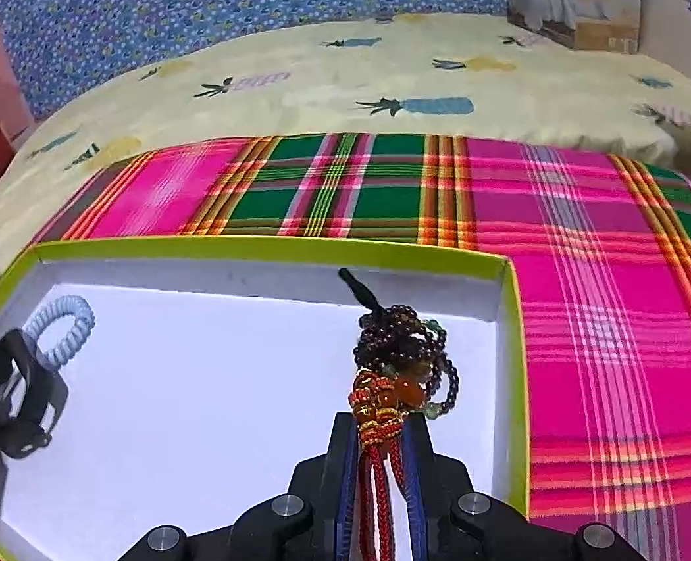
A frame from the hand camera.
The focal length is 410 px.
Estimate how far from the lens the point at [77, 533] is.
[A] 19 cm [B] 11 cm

[B]

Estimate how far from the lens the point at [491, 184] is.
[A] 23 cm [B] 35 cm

[A]

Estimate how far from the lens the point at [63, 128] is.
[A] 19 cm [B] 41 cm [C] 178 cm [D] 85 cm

[D]

